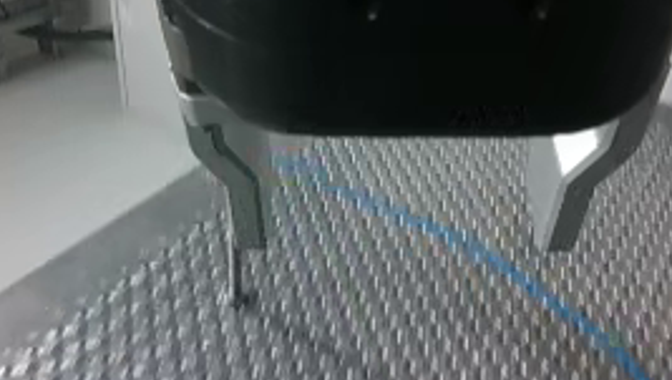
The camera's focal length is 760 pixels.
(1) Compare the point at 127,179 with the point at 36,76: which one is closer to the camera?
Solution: point at 127,179
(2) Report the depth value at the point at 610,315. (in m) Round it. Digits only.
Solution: 0.5
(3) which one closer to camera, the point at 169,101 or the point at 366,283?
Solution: point at 366,283
